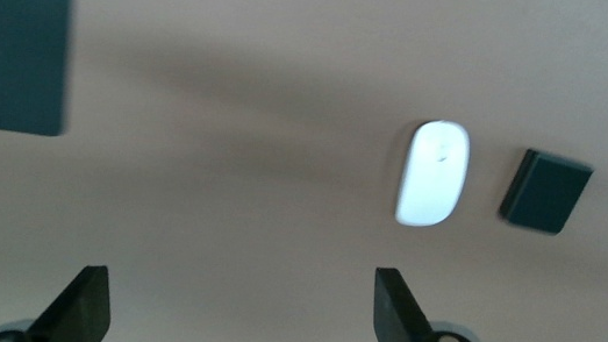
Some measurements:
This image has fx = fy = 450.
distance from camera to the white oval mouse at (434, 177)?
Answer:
Close to 17.3 in.
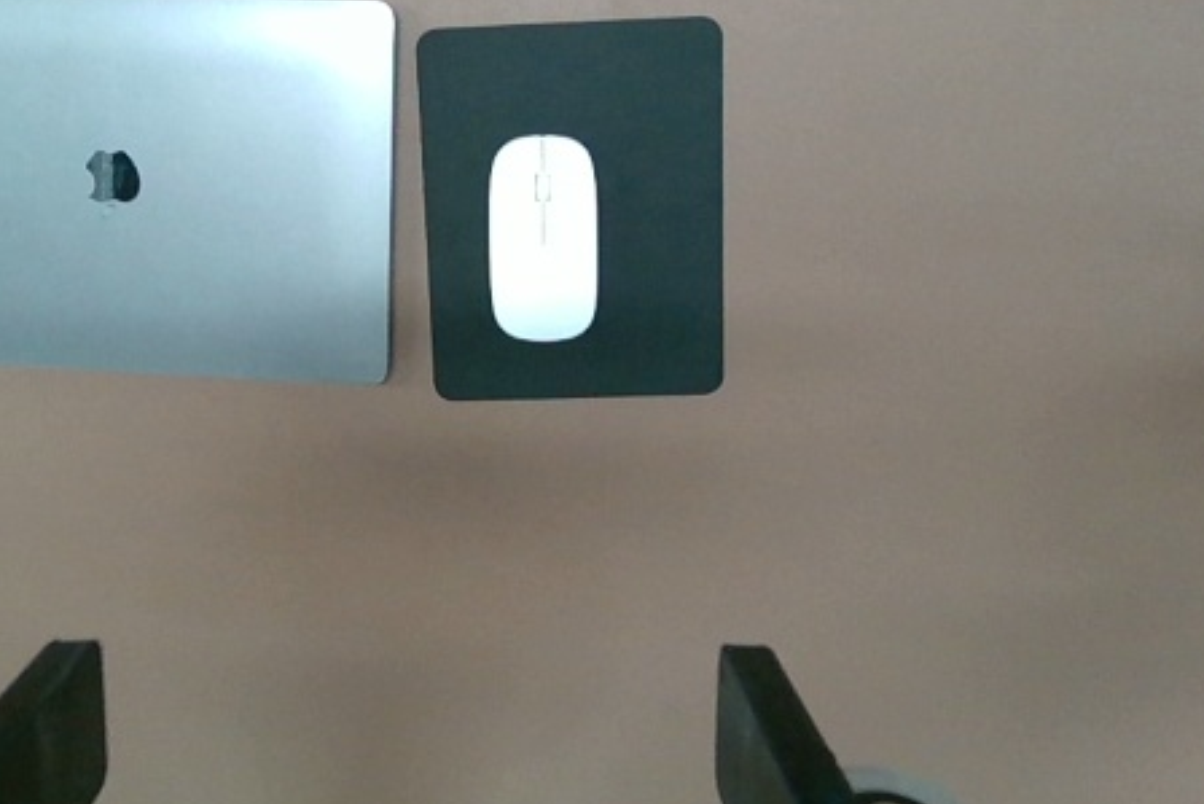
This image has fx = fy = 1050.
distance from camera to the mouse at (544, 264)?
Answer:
Close to 22.7 in.
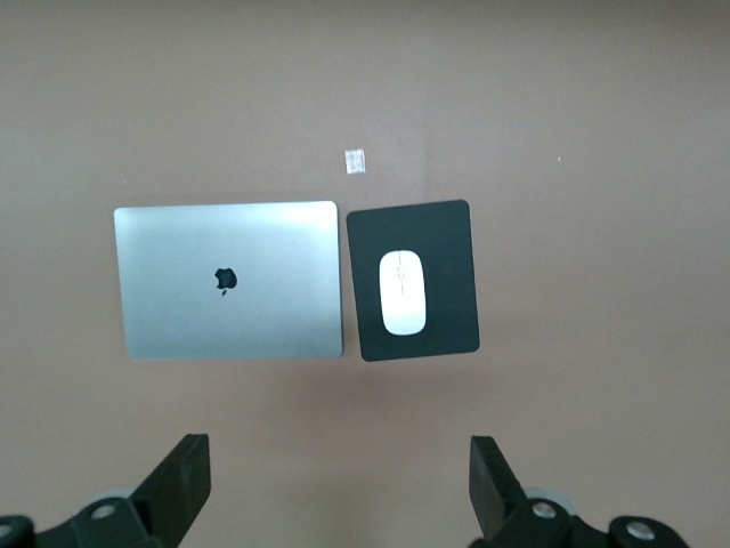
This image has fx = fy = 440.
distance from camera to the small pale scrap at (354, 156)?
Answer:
Close to 22.8 in.
